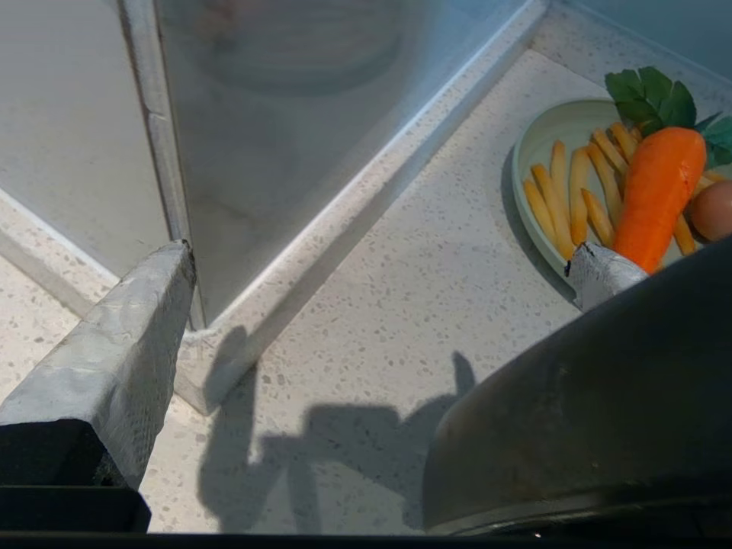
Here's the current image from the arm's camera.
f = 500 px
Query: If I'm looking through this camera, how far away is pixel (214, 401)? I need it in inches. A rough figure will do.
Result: 9 in, roughly.
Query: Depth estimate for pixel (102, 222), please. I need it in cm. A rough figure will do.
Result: Looks like 17 cm.
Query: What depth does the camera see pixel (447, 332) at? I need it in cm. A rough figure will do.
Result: It's roughly 29 cm from the lens.
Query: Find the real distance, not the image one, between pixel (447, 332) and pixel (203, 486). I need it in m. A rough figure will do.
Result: Just about 0.15 m.
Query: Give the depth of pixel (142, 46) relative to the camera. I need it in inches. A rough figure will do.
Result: 4 in, roughly.
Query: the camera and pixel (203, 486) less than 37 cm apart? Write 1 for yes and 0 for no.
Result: 1
